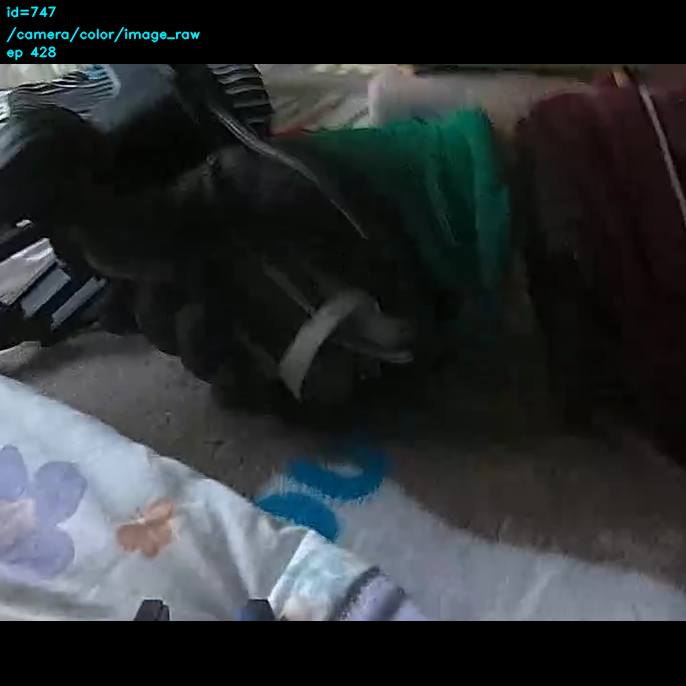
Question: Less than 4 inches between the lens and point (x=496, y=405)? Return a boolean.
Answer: false

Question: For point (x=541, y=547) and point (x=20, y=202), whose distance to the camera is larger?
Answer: point (x=20, y=202)

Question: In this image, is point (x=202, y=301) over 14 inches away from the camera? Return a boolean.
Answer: false

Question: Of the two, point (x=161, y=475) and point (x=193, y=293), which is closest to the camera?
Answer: point (x=161, y=475)

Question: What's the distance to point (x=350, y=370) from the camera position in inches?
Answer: about 8.8 inches

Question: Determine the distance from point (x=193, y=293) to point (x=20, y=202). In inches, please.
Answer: about 2.8 inches

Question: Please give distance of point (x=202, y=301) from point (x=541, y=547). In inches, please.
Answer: about 5.2 inches

